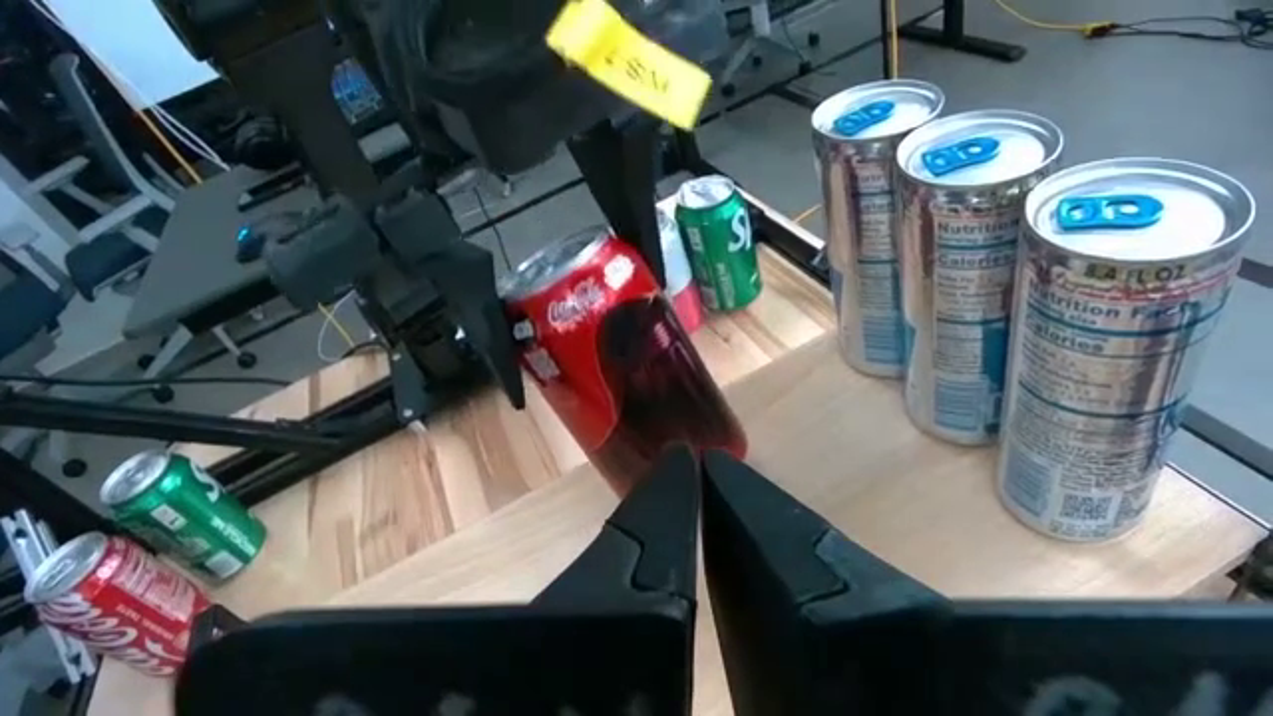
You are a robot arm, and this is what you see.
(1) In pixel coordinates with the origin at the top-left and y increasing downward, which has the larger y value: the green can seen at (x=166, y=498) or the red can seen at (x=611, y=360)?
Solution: The green can
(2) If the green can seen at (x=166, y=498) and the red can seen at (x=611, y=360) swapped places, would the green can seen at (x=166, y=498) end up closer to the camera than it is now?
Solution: Yes
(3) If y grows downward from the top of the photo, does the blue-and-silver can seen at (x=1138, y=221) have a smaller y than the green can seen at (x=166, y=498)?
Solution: Yes
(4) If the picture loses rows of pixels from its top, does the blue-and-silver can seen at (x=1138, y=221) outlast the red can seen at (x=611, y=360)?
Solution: No
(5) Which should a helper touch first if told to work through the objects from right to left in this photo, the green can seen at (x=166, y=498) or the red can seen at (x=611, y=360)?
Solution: The red can
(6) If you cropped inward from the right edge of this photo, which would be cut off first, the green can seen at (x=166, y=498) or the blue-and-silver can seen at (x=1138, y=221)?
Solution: The blue-and-silver can
